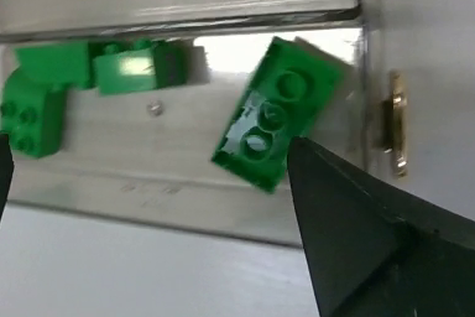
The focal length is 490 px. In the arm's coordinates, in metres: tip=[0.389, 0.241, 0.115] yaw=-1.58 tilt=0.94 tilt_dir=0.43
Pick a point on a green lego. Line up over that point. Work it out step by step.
Green lego: at (292, 84)
Spot straight below the gripper: (243, 122)
Error right in the picture ~ 0.022 m
Error up in the picture ~ 0.017 m
Picture right, in the arm's axes = (cos(yaw), sin(yaw)) = (cos(-1.58), sin(-1.58)) = (-0.009, -1.000)
Picture up, in the arm's axes = (-sin(yaw), cos(yaw)) = (1.000, -0.009)
Move = error right * picture right + error up * picture up = 0.022 * (-0.009, -1.000) + 0.017 * (1.000, -0.009) = (0.017, -0.022) m
Goal = tip + move = (0.389, 0.241) + (0.017, -0.022) = (0.406, 0.219) m
Distance to move = sqrt(0.017**2 + (-0.022)**2) = 0.028 m
Lined up before moving (within 0.02 m)? 0.028 >= 0.02, so no
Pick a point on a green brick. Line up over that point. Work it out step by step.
Green brick: at (154, 65)
Spot straight below the gripper: (243, 122)
Error right in the picture ~ -0.036 m
Error up in the picture ~ 0.026 m
Picture right, in the arm's axes = (cos(yaw), sin(yaw)) = (cos(-1.58), sin(-1.58)) = (-0.009, -1.000)
Picture up, in the arm's axes = (-sin(yaw), cos(yaw)) = (1.000, -0.009)
Move = error right * picture right + error up * picture up = -0.036 * (-0.009, -1.000) + 0.026 * (1.000, -0.009) = (0.026, 0.036) m
Goal = tip + move = (0.389, 0.241) + (0.026, 0.036) = (0.415, 0.277) m
Distance to move = sqrt(0.026**2 + 0.036**2) = 0.044 m
Lined up before moving (within 0.02 m)? 0.044 >= 0.02, so no
